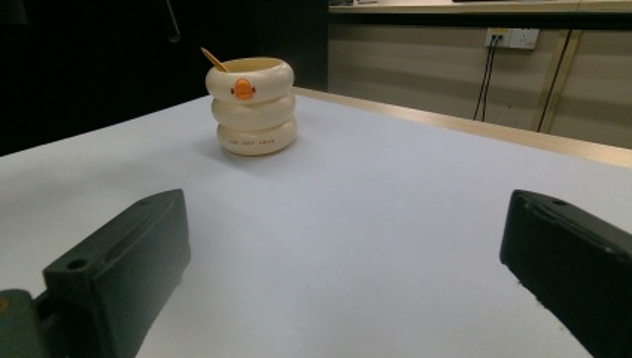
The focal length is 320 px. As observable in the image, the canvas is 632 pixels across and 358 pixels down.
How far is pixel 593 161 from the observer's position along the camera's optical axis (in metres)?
0.335

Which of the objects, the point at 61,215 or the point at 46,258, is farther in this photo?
the point at 61,215

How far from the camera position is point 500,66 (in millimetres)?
1299

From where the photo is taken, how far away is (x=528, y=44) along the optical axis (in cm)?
120.6

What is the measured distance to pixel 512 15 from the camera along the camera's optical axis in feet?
3.002

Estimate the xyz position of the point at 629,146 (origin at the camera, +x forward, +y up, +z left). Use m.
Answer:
(1.180, 0.119, -1.155)

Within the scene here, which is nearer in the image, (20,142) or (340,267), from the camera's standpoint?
(340,267)

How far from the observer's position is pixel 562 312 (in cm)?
7.2

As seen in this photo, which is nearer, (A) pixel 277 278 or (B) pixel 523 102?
(A) pixel 277 278

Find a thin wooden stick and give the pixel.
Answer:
(212,57)

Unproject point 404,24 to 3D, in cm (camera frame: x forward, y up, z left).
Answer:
(113.6, 54.7, -31.6)

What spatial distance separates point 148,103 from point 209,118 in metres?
0.475

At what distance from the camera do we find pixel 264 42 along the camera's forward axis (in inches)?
45.45

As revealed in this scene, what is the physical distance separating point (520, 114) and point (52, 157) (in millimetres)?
1527

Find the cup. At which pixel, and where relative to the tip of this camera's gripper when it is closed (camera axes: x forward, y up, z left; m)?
(251, 109), offset (0.243, 0.085, 0.079)

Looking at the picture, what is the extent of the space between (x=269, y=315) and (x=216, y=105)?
257 millimetres

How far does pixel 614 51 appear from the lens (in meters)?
1.103

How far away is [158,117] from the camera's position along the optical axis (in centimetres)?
54.5

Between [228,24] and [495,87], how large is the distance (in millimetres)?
1082
